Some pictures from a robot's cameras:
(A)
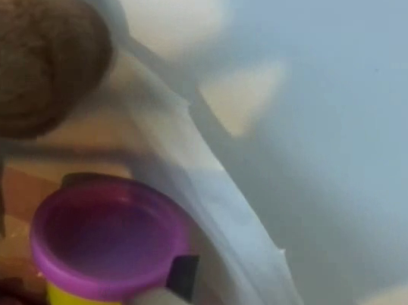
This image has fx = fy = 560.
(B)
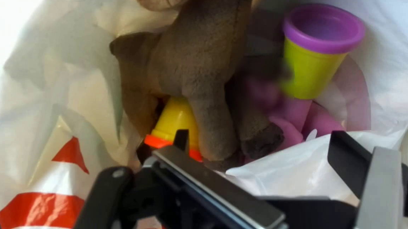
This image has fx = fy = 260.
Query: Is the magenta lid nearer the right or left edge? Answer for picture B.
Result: Right
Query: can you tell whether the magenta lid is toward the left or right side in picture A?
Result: Left
